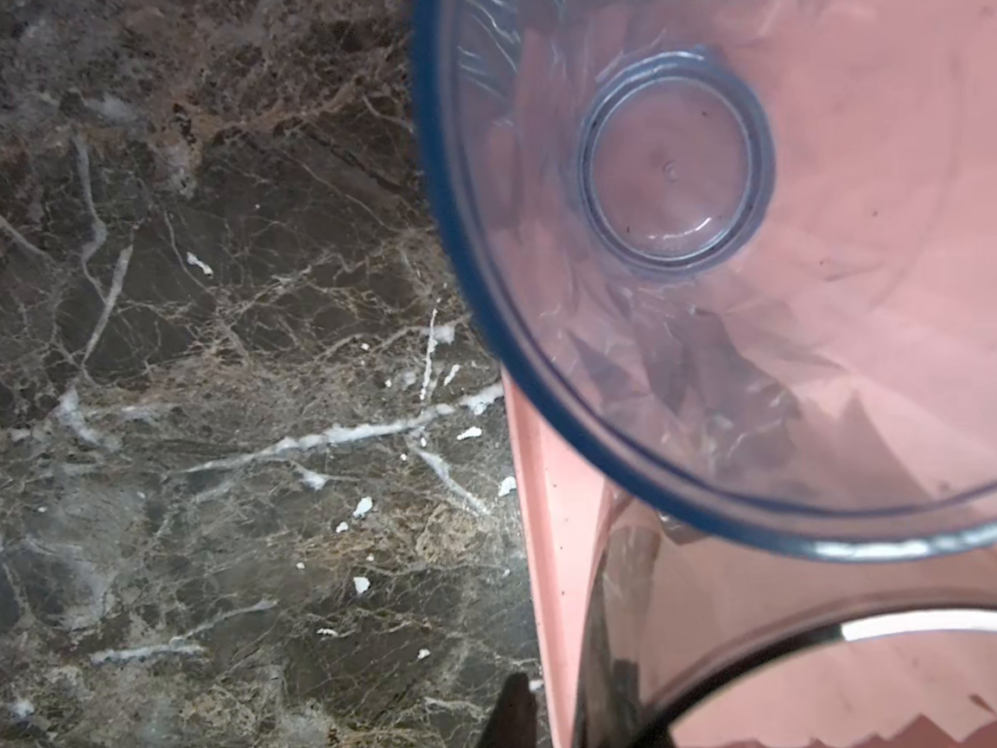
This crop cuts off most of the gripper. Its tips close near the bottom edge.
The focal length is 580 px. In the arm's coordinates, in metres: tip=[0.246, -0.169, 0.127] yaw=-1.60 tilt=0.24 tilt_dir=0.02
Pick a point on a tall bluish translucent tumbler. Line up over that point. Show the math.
Tall bluish translucent tumbler: at (737, 230)
Where the gripper would land: (562, 707)
Error right in the image ~ 0.055 m
Error up in the image ~ 0.070 m
Image right, in the arm's axes = (cos(yaw), sin(yaw)) = (cos(-1.60), sin(-1.60)) = (-0.029, -1.000)
Image up, in the arm's axes = (-sin(yaw), cos(yaw)) = (1.000, -0.029)
Move = error right * image right + error up * image up = 0.055 * (-0.029, -1.000) + 0.070 * (1.000, -0.029) = (0.068, -0.057) m
New position = tip + move = (0.246, -0.169) + (0.068, -0.057) = (0.314, -0.226) m
Distance to move = sqrt(0.068**2 + (-0.057)**2) = 0.089 m
Lined up already (within 0.02 m)? 0.089 >= 0.02, so no
